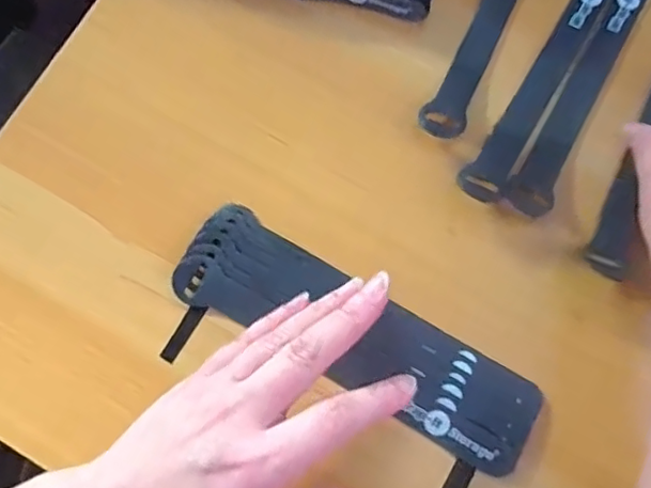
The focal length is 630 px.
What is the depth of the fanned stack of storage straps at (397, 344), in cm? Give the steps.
Opposite edges: (189, 244), (529, 438)
Physical size ≈ 20.8 cm
Size in pixels = √((529 − 189)² + (438 − 244)²) = 391 px
Depth = focal length × physical size ÷ size in pixels = 630 × 20.8 ÷ 391 = 33.5 cm
